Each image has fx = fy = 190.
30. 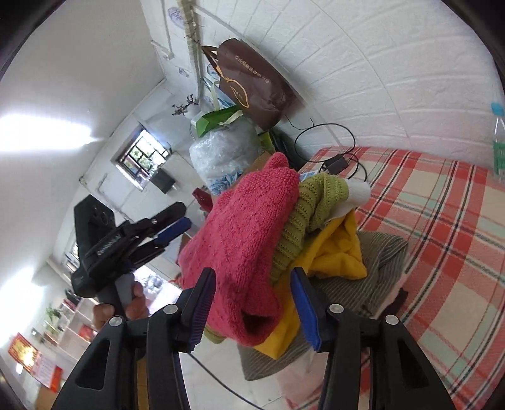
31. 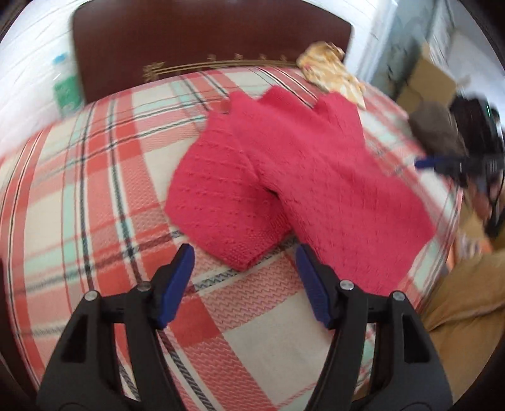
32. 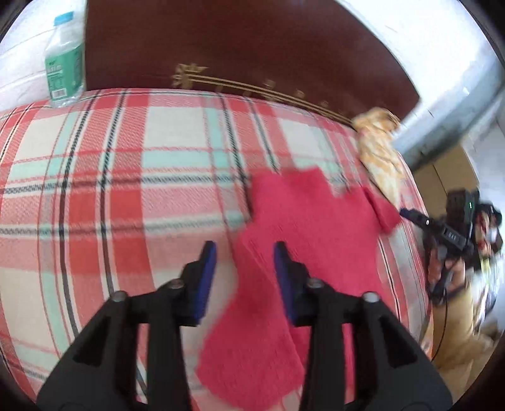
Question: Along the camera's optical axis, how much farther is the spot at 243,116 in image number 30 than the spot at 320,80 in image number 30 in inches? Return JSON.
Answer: {"estimate_in": 15.4}

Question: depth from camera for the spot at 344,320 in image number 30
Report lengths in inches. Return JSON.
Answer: {"estimate_in": 2.6}

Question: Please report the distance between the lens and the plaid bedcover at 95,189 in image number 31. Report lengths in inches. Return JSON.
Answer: {"estimate_in": 6.4}

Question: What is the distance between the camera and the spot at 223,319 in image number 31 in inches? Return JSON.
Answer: {"estimate_in": 4.7}

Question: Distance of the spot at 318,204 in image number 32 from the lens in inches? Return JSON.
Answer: {"estimate_in": 9.1}

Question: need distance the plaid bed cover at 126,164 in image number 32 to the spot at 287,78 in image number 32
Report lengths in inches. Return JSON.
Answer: {"estimate_in": 11.3}

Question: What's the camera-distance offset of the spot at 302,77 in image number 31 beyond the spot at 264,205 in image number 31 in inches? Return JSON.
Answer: {"estimate_in": 9.7}

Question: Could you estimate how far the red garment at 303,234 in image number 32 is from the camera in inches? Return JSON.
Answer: {"estimate_in": 8.1}

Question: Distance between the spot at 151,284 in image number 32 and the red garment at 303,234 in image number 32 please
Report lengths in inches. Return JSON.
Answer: {"estimate_in": 6.2}

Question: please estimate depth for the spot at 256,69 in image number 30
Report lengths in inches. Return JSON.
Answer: {"estimate_in": 16.8}

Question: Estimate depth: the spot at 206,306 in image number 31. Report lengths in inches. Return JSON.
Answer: {"estimate_in": 4.8}

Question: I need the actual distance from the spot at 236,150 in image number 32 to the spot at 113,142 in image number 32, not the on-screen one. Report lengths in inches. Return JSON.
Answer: {"estimate_in": 5.7}

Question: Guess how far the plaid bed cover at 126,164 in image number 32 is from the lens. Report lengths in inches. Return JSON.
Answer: {"estimate_in": 6.4}

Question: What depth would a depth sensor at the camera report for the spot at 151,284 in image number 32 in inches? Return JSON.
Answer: {"estimate_in": 5.2}

